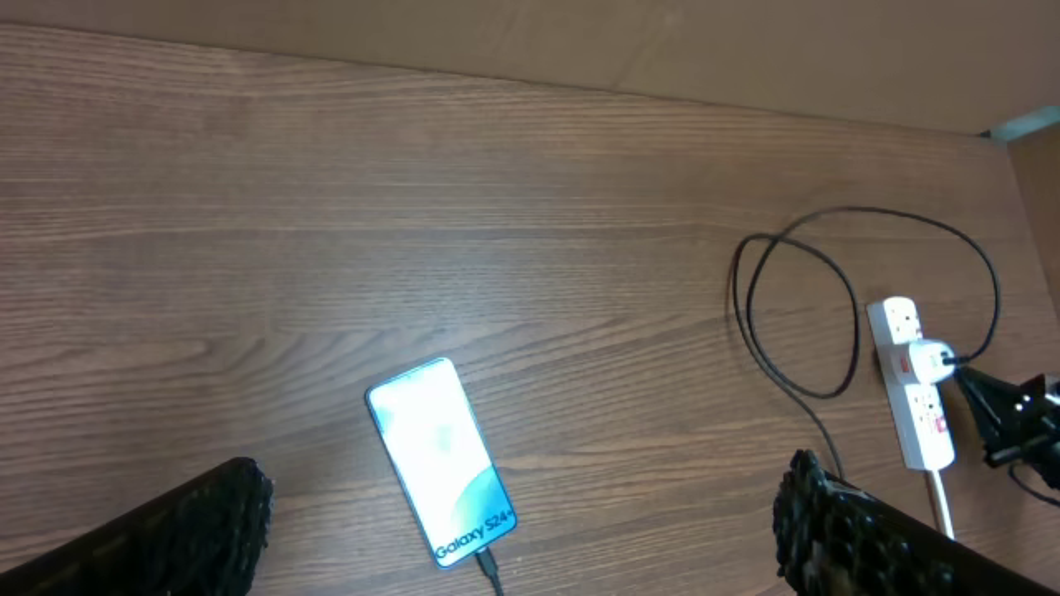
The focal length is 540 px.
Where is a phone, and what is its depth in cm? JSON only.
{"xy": [418, 403], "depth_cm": 44.9}
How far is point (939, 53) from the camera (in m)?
0.610
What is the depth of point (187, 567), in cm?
7.7
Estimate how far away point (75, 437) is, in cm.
37.1
